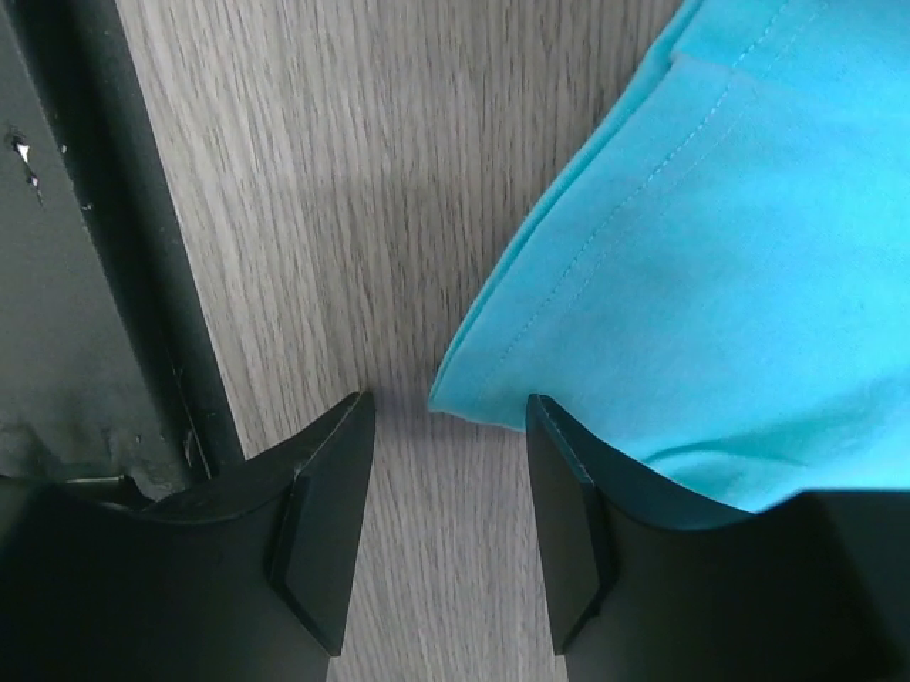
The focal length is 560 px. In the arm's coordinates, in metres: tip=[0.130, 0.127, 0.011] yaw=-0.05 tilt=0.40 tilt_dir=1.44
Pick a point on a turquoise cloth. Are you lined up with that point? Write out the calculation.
Turquoise cloth: at (703, 290)
Going straight down, the gripper lands at: (446, 405)
Offset right in the picture ≈ 0.061 m
Offset up in the picture ≈ 0.035 m
Picture right, in the arm's axes = (cos(yaw), sin(yaw)) = (cos(-0.05), sin(-0.05)) = (0.999, -0.050)
Picture up, in the arm's axes = (-sin(yaw), cos(yaw)) = (0.050, 0.999)
Move = offset right × picture right + offset up × picture up = 0.061 × (0.999, -0.050) + 0.035 × (0.050, 0.999) = (0.063, 0.032) m
Target = tip + move = (0.130, 0.127) + (0.063, 0.032) = (0.193, 0.159) m
Distance to move = √(0.063² + 0.032²) = 0.071 m
Lined up (within 0.02 m)? 0.071 ≥ 0.02, so no
